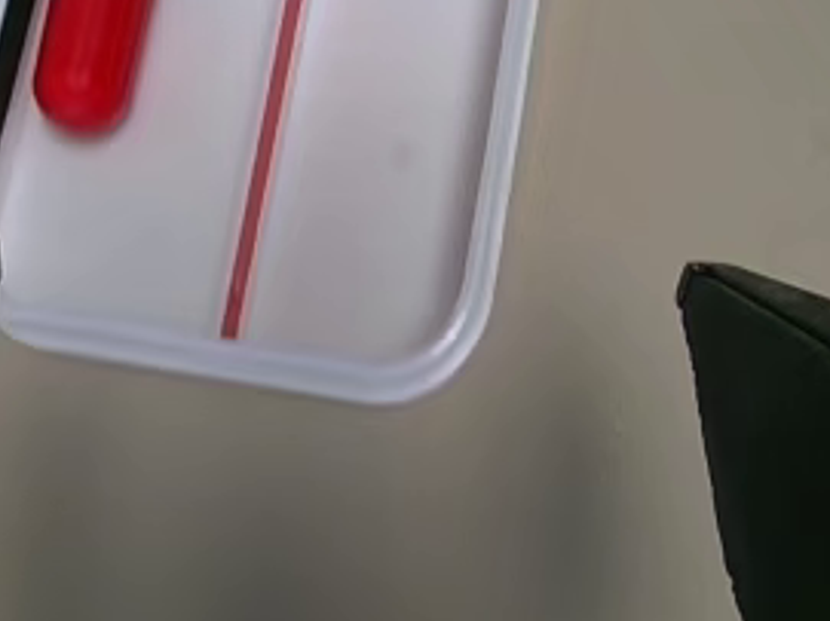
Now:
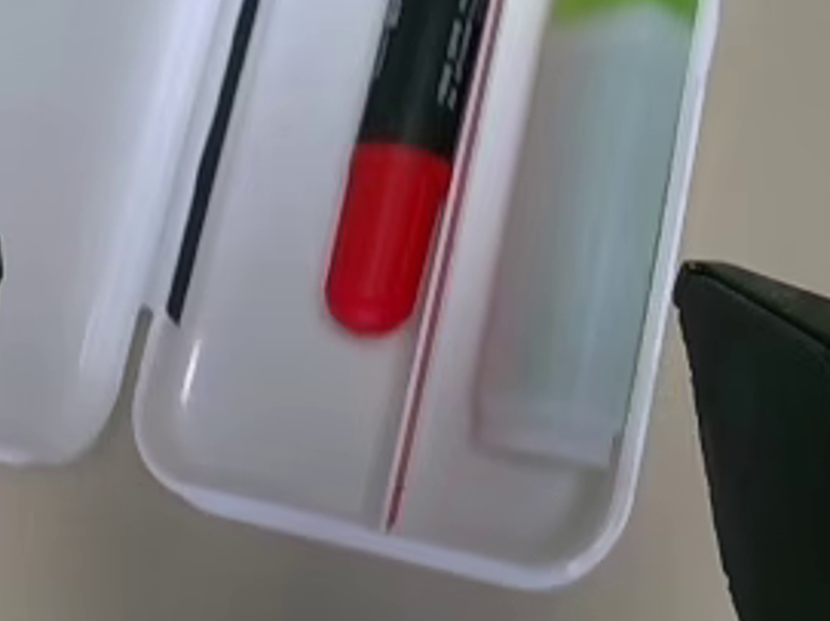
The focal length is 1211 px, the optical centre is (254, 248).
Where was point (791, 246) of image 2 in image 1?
[653, 21]
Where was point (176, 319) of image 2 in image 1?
out of view
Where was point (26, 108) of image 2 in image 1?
out of view
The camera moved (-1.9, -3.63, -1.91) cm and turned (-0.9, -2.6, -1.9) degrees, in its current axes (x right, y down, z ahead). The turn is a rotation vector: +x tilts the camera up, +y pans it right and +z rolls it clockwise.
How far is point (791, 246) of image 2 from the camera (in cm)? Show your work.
In image 1: (653, 21)
Lens distortion: small
Corrected for the turn = (653, 21) rotated by (0.9, 2.6, 1.9) degrees = (724, 12)
Shift in y = 12 − 246 = -234 px
Pixels from centre = 12 − 248 = -236 px
Depth = (focal length × move down − pixels from centre × move ahead) ÷ shift = (1211 × (-3.63) − (-236) × (-1.91)) ÷ (-234) = (-4395.93 − 450.76) ÷ (-234) = -4846.69 ÷ (-234) = 20.7 cm
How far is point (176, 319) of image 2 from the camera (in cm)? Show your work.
In image 1: out of view, so can't triangulate
Depth ≈ 22.3 cm
